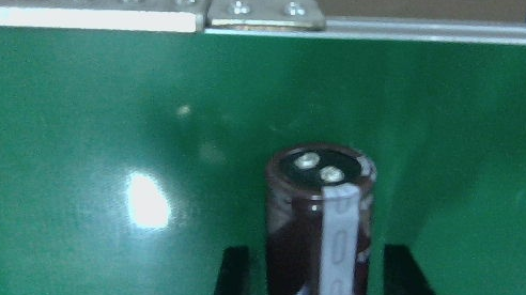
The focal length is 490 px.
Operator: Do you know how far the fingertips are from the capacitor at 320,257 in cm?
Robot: 3.6
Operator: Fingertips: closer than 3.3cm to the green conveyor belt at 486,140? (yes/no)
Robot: no
